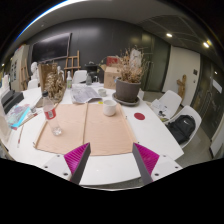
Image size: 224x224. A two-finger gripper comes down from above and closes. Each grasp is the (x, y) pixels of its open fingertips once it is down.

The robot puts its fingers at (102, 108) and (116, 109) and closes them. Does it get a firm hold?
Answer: Yes

